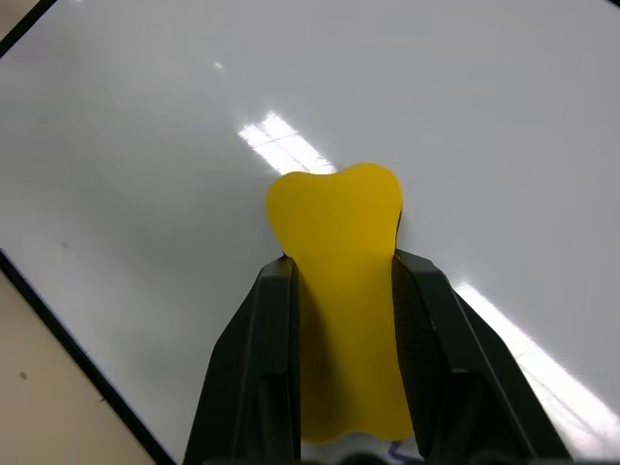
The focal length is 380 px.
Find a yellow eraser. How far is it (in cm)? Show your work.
Pixel: (335, 222)
Edge pixels: (330, 174), (363, 432)
Apparent span = sqrt((363 - 330)^2 + (432 - 174)^2) = 260 px
True span: about 6.4 cm
Depth = focal length * true span / apparent span = 380 * 6.4 / 260 = 9.4 cm
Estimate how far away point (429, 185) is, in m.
0.117
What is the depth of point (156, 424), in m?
0.109
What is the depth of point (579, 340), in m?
0.106
